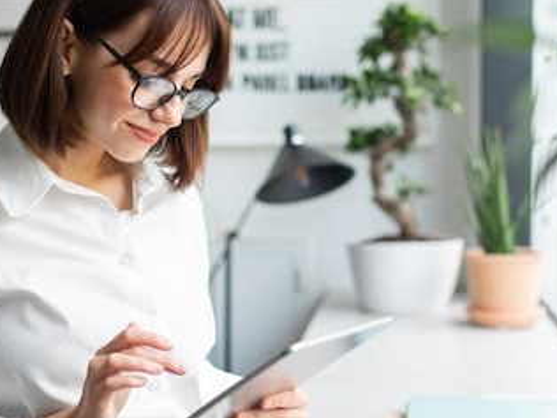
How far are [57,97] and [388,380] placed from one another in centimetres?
103

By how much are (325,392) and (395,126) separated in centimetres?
133

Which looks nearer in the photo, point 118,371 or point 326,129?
point 118,371

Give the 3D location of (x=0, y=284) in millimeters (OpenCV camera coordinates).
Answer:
(-328, 90, 1294)

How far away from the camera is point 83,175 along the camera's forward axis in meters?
1.46

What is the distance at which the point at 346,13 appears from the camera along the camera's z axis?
11.4 ft

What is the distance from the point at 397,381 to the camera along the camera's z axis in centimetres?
210

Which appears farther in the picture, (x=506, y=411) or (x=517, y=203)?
(x=517, y=203)

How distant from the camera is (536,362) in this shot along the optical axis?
226 centimetres

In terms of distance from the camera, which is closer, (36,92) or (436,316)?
(36,92)

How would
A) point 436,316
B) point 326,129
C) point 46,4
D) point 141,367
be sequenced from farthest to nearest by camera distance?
point 326,129 > point 436,316 > point 46,4 > point 141,367

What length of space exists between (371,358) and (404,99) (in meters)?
0.97

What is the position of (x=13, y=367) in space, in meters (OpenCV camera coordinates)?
(-0.32, 0.19, 1.31)

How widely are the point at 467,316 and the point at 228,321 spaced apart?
0.78 meters

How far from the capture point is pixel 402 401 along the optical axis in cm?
194

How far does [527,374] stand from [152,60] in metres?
1.15

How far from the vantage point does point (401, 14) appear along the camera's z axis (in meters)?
3.01

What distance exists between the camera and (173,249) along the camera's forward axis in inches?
59.1

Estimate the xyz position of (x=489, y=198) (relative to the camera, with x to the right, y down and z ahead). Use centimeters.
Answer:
(52, -3, 267)

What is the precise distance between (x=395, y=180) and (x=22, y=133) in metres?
2.21

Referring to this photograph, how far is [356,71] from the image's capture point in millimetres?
3453

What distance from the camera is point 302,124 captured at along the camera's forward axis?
3486 millimetres

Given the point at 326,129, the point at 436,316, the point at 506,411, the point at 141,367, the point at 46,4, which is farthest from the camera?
the point at 326,129
